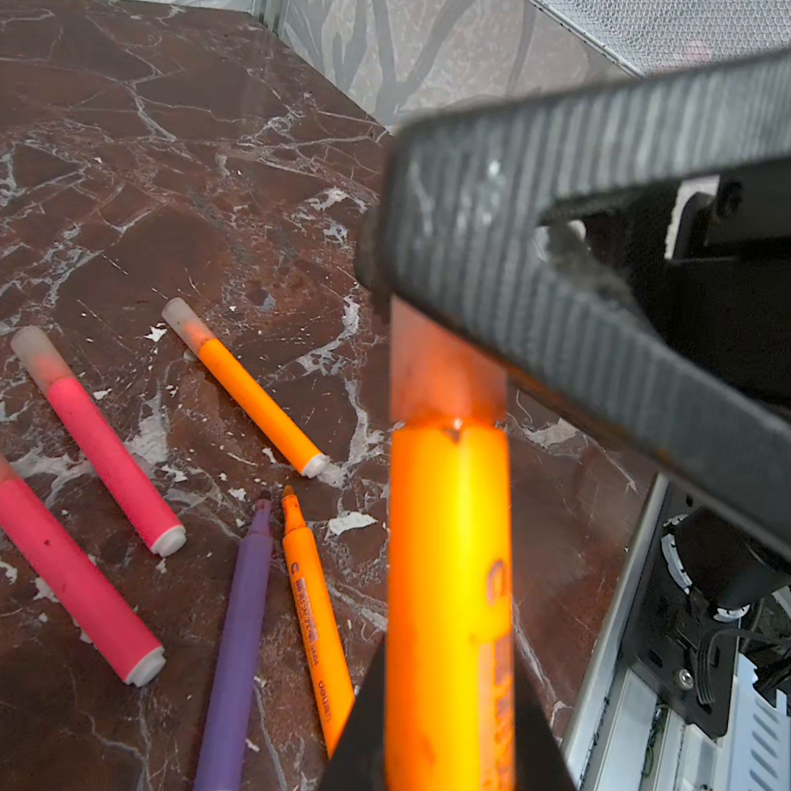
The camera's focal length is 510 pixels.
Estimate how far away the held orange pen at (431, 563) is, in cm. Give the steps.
Real size ≈ 1.4 cm
Edges: (389, 563), (509, 563)
Size in pixels = 509 - 389 = 120 px
Distance from the camera = focal length * real size / size in pixels = 510 * 1.4 / 120 = 6.0 cm
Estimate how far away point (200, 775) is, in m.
0.187
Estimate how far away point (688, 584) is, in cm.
34.5
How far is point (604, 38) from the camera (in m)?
0.527
